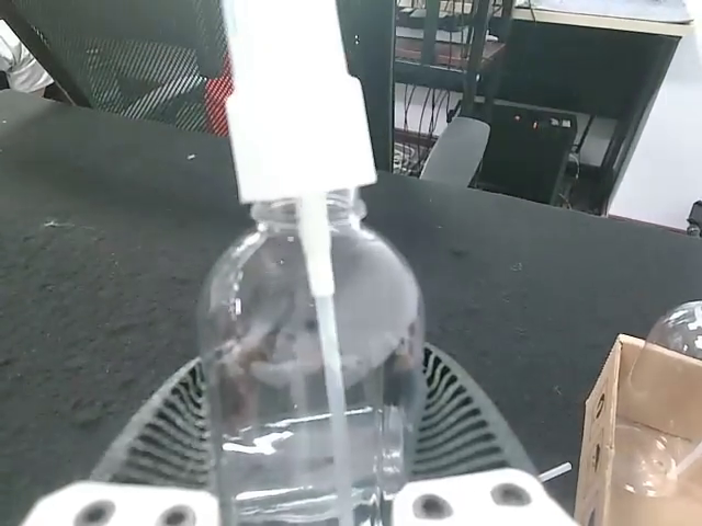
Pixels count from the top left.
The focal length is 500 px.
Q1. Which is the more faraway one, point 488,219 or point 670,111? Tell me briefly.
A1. Looking at point 488,219 and point 670,111, the one further back is point 670,111.

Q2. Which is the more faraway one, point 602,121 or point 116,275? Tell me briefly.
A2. Looking at point 602,121 and point 116,275, the one further back is point 602,121.

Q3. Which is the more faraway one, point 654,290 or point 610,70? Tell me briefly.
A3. Looking at point 654,290 and point 610,70, the one further back is point 610,70.

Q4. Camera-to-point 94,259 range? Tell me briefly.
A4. Point 94,259 lies at roughly 37.9 cm from the camera.

